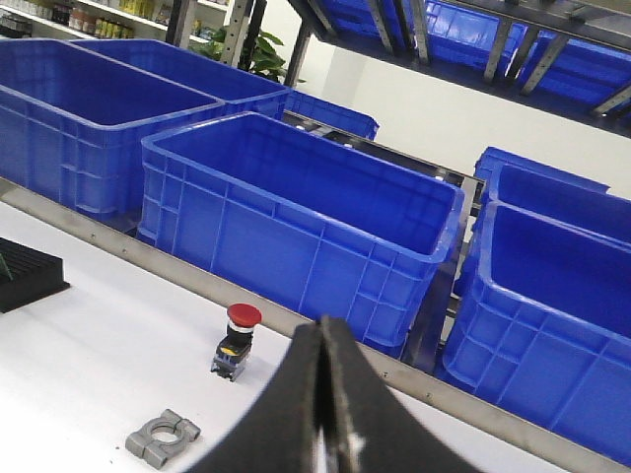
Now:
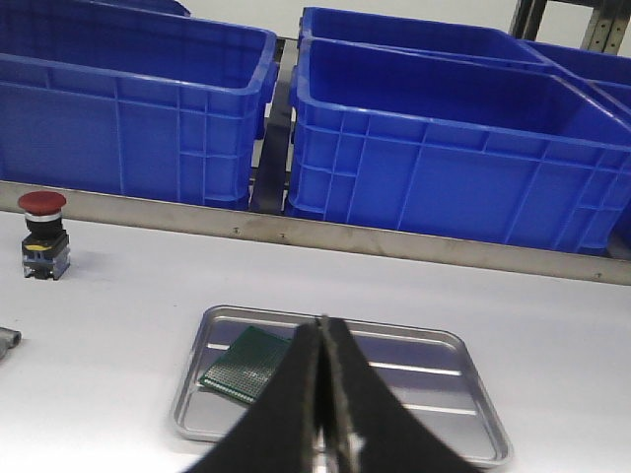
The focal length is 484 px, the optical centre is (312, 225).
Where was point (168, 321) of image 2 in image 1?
hidden
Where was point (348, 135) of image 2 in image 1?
[521, 324]
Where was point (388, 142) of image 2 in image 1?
[562, 343]
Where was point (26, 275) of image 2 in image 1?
[211, 369]
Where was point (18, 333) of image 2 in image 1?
[199, 430]
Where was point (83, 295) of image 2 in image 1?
[249, 403]
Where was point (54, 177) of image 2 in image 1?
[250, 282]
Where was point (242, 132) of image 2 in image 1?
[416, 290]
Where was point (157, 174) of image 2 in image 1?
[331, 304]
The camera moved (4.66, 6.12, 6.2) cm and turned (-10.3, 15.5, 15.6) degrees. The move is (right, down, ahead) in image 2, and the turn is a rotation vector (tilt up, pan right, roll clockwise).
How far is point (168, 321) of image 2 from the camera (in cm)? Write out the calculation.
In image 1: hidden, so can't triangulate
Depth ~ 42.9 cm
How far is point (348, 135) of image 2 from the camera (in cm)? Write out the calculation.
In image 1: (521, 324)
Lens distortion: small
Corrected for the turn = (521, 324) rotated by (10.3, -15.5, -15.6) degrees = (384, 195)
Parallax in y = 195 - 135 = 60 px
Pixels from centre = 195 - 225 = -30 px
Depth = (focal length * move down - pixels from centre * move ahead) / parallax = (484 * 6.12 - (-30) * 6.2) / 60 = (2962.08 - (-186)) / 60 = 3148.08 / 60 = 52.5 cm
